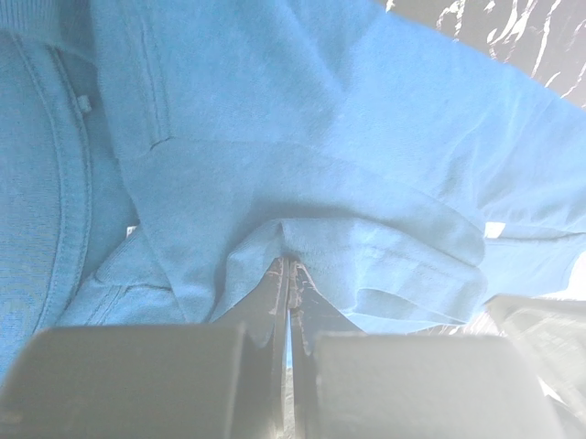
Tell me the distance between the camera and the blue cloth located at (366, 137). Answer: It's 15.1 cm away.
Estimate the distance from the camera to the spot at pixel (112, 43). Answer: Estimated at 8.9 cm.
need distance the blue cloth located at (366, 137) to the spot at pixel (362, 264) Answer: Somewhere around 6.3 cm.
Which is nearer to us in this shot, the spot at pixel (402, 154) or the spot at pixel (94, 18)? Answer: Pretty sure it's the spot at pixel (94, 18).
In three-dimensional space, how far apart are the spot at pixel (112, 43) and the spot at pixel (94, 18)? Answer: Roughly 0.6 cm.
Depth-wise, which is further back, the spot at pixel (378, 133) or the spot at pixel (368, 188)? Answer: The spot at pixel (368, 188) is more distant.
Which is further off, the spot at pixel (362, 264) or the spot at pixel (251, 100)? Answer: The spot at pixel (362, 264), I'd say.
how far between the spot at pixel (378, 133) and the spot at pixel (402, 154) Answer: The distance is about 2.3 cm.
